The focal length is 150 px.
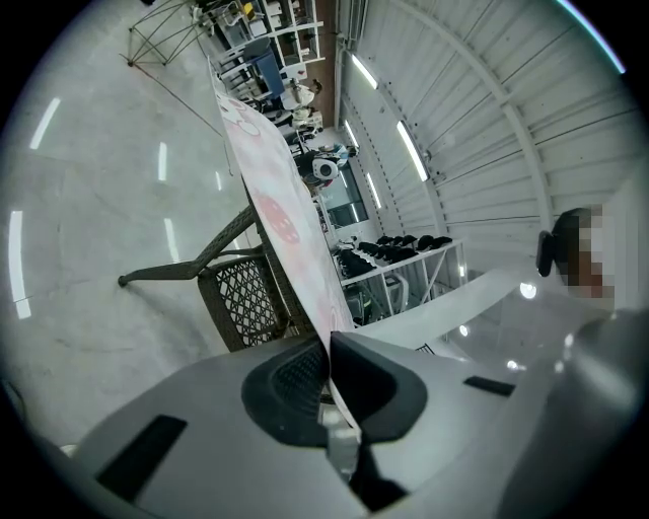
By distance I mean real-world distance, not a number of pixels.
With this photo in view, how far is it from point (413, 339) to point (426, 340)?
0.400ft

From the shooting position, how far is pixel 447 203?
226.0cm

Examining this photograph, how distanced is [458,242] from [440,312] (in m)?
0.68

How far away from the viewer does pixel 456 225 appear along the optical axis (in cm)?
222.1

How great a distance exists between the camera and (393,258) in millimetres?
1374

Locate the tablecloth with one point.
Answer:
(272, 204)

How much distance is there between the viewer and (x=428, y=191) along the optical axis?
2.47 metres

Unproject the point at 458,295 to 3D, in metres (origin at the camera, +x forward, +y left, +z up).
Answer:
(1.172, -1.270, -0.358)

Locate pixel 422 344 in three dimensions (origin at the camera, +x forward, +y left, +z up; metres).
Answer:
(1.057, -0.805, -0.722)

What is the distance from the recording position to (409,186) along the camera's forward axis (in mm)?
3247

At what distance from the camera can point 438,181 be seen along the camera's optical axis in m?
2.27

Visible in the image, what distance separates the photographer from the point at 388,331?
45.23 inches

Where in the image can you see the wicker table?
[238, 299]

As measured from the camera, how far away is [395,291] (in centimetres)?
131.6

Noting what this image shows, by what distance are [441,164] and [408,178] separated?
1174 millimetres
